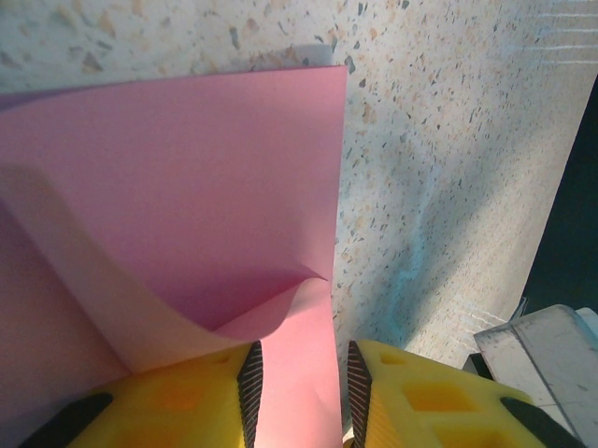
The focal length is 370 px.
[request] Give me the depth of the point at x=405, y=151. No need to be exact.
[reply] About 126 mm.
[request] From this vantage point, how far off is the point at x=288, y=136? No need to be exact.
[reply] About 80 mm.
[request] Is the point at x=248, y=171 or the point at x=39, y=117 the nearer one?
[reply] The point at x=39, y=117.
